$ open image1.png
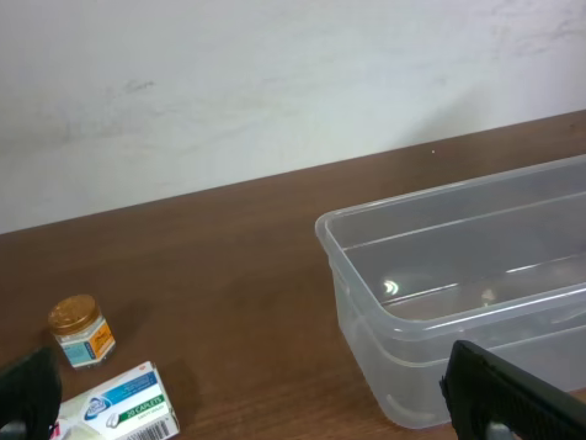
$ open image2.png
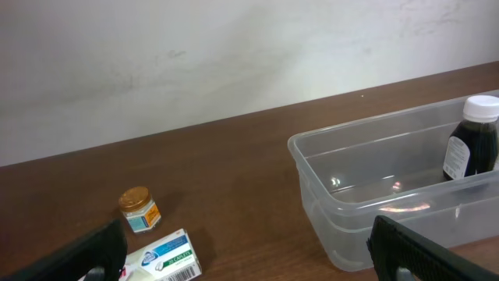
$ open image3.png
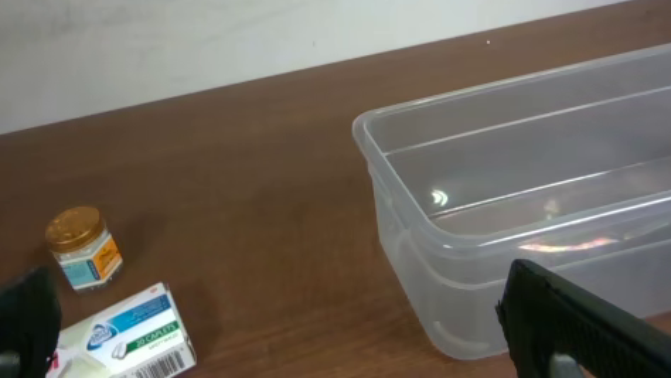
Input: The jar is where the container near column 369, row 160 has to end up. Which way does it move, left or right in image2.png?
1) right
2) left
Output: 2) left
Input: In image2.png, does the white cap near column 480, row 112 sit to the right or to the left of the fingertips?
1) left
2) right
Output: 2) right
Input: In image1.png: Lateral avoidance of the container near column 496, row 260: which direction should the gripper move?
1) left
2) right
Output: 1) left
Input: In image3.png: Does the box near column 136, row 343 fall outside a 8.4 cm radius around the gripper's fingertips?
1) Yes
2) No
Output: 1) Yes
